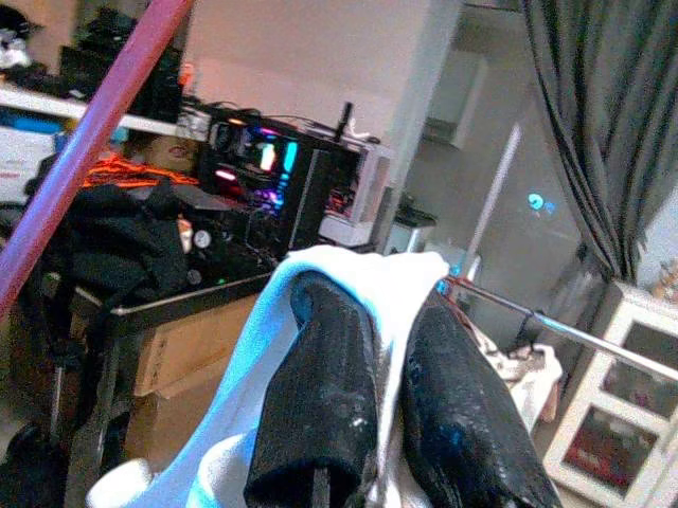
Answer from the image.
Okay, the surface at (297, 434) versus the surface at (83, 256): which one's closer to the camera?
The surface at (297, 434)
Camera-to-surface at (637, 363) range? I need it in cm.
72.8 cm
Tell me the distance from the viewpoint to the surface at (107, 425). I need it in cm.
92.6 cm
